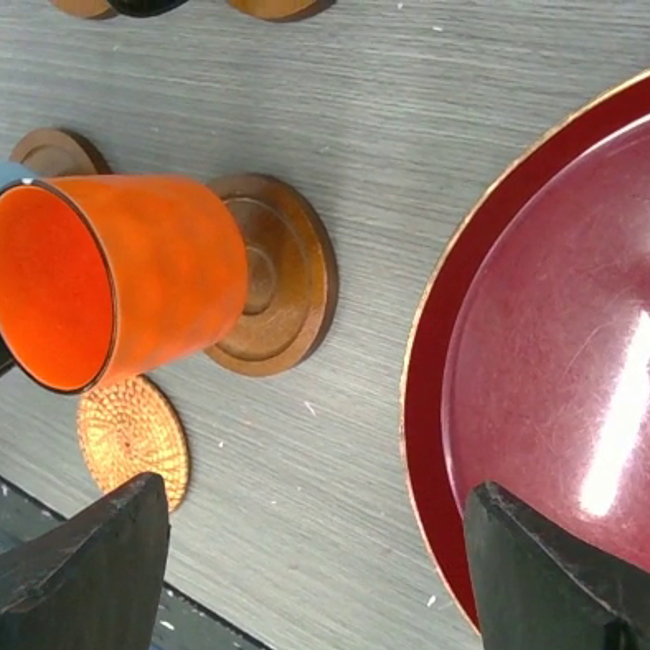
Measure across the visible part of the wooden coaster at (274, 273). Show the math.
Actual span ≈ 10.4 cm
Opposite edges: (271, 375), (274, 177)
Span in the image = √((274 − 271)² + (375 − 177)²) = 198 px
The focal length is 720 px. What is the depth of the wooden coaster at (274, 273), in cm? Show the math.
Depth = focal length × actual span / span in the image = 720 × 10.4 / 198 = 37.8 cm
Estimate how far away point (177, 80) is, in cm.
39.1
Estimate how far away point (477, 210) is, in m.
0.289
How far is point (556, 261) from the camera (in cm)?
30.1
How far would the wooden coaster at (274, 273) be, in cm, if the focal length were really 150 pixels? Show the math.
Depth = focal length × actual span / span in the image = 150 × 10.4 / 198 = 7.9 cm
